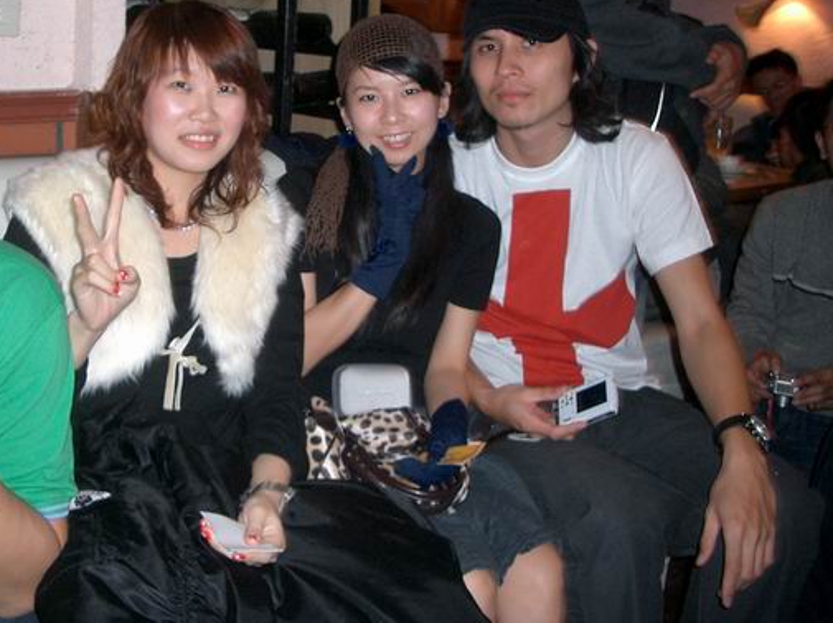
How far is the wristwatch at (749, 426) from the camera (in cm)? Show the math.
Endpoints: (714, 426), (772, 439)
True size ≈ 7.1 cm
Size in the image = √((772 − 714)² + (439 − 426)²) = 59 px
Focal length ≈ 1070 px
Distance = focal length × true size ÷ size in the image = 1070 × 7.1 ÷ 59 = 128.8 cm
